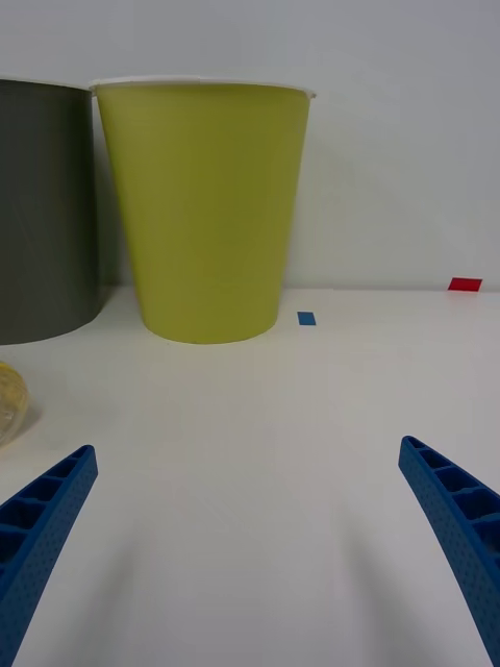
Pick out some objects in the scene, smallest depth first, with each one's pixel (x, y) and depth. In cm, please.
yellow-green paper cup: [206, 171]; 33.2 cm
dark gray cup: [49, 282]; 39.7 cm
blue square sticker: [304, 318]; 48.0 cm
red sticker: [457, 283]; 58.1 cm

